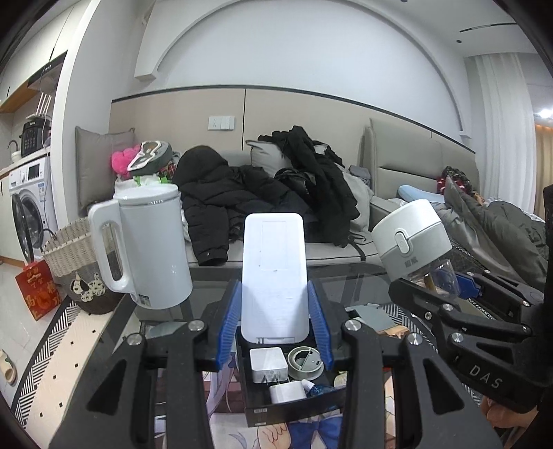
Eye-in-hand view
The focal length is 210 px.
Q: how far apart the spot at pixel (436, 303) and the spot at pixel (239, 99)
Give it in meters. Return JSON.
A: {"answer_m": 1.447}
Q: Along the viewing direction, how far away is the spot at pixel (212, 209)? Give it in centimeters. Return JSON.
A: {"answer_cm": 85.6}
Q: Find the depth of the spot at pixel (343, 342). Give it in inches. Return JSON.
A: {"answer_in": 2.7}
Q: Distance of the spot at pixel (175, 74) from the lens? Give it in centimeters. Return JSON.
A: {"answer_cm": 105.9}
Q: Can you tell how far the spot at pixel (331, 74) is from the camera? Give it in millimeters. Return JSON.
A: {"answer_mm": 1217}
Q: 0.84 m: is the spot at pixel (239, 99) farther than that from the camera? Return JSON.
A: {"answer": true}
